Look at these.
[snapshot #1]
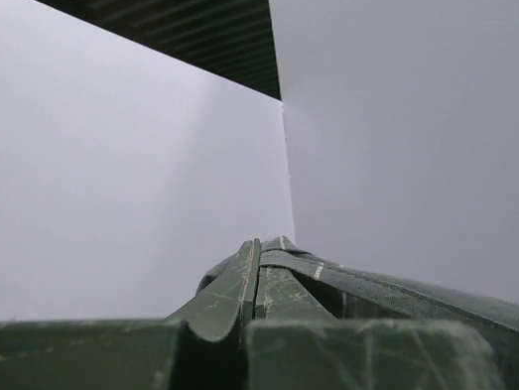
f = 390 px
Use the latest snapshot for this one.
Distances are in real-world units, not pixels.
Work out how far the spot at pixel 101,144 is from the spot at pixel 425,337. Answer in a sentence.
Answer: distance from the spot at pixel 101,144 to the spot at pixel 425,337 is roughly 48.5 cm
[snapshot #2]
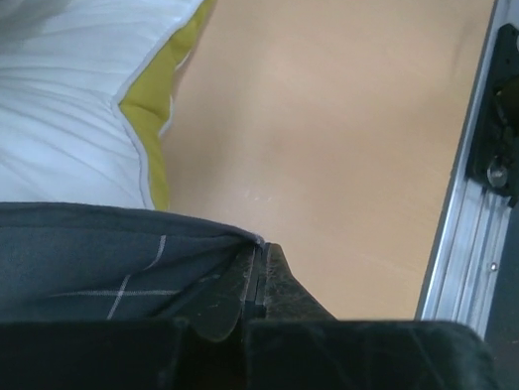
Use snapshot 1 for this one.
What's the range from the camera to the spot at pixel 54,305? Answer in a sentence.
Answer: Along the camera's viewing axis, the spot at pixel 54,305 is 40.7 cm out.
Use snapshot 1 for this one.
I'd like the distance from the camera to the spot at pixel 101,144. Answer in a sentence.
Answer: Measured from the camera, the spot at pixel 101,144 is 46.7 cm away.
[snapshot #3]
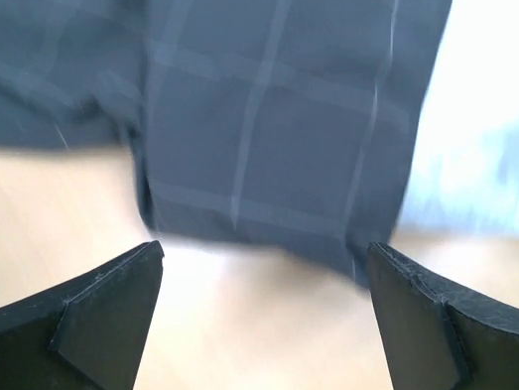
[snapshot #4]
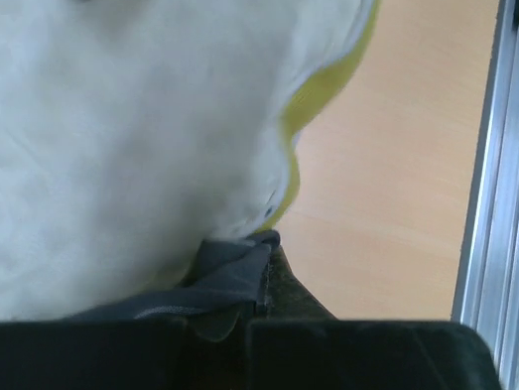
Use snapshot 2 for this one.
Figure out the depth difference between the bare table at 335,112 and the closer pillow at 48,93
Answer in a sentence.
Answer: Relative to the camera, the bare table at 335,112 is deeper than the pillow at 48,93 by 13.5 cm.
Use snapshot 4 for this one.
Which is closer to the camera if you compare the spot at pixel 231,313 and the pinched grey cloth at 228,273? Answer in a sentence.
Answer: Of the spot at pixel 231,313 and the pinched grey cloth at 228,273, the shallower in depth is the spot at pixel 231,313.
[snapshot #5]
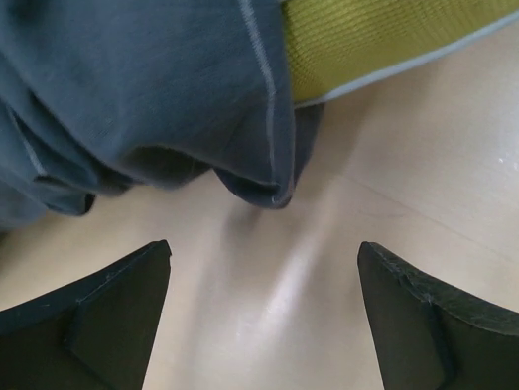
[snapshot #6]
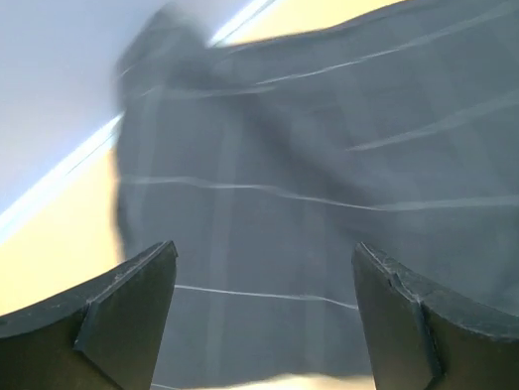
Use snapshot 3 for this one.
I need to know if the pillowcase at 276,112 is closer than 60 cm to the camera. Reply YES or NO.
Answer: YES
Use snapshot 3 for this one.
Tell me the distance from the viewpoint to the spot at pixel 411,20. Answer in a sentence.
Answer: Looking through the camera, the spot at pixel 411,20 is about 33.7 cm away.
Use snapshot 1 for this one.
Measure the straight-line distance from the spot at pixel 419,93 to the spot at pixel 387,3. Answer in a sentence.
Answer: distance from the spot at pixel 419,93 to the spot at pixel 387,3 is roughly 15.2 cm
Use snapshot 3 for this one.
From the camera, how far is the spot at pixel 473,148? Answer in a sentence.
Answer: The image puts the spot at pixel 473,148 at a depth of 34.1 cm.
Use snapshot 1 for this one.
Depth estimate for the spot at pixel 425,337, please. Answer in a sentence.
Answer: The spot at pixel 425,337 sits 3.2 cm from the camera.
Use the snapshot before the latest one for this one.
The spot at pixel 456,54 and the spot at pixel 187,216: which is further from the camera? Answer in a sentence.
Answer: Comparing the spot at pixel 456,54 with the spot at pixel 187,216, the object at greater depth is the spot at pixel 187,216.
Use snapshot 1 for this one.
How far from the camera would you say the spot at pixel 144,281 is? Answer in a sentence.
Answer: Seen from the camera, the spot at pixel 144,281 lies at a depth of 49.1 cm.
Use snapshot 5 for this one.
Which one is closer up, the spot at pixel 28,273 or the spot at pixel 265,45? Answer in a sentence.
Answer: Comparing the spot at pixel 28,273 and the spot at pixel 265,45, the smaller distance from the camera belongs to the spot at pixel 265,45.
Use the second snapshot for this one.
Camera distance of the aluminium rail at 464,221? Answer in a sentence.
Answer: The distance from the camera to the aluminium rail at 464,221 is 38.8 cm.
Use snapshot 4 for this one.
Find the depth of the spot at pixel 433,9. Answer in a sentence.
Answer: The z-distance from the camera to the spot at pixel 433,9 is 31.8 cm.
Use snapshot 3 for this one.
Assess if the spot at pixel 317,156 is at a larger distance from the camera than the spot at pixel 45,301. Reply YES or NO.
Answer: YES
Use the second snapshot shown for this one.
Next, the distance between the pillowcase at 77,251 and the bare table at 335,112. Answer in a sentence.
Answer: The estimated distance from the bare table at 335,112 to the pillowcase at 77,251 is 24.7 cm.
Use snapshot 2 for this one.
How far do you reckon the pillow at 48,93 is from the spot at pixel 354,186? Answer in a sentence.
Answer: The estimated distance from the spot at pixel 354,186 to the pillow at 48,93 is 23.8 cm.
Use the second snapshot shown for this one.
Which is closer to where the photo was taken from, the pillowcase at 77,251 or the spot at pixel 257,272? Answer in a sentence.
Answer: Between the pillowcase at 77,251 and the spot at pixel 257,272, the lens is nearest to the spot at pixel 257,272.
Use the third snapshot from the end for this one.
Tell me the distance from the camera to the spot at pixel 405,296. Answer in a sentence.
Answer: Seen from the camera, the spot at pixel 405,296 lies at a depth of 27.5 cm.
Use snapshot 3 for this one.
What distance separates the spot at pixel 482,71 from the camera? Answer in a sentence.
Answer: The spot at pixel 482,71 lies at roughly 34.3 cm from the camera.
